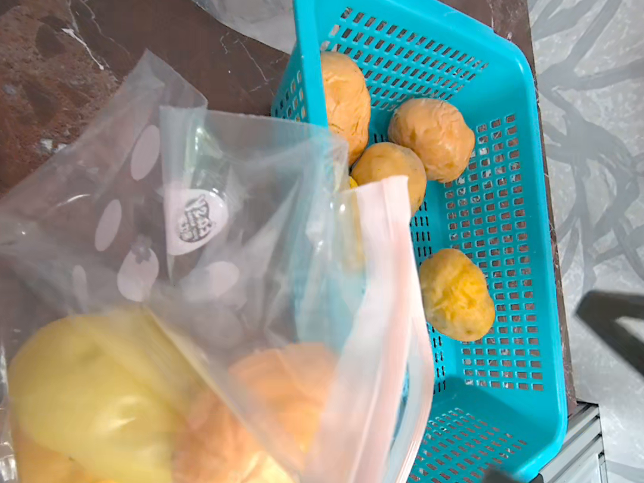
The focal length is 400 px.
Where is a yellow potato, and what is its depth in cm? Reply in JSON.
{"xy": [456, 289], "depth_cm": 36.7}
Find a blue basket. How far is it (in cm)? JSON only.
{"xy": [423, 50], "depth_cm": 32.0}
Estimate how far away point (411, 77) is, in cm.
34.9
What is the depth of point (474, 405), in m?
0.418
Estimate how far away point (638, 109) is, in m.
0.575
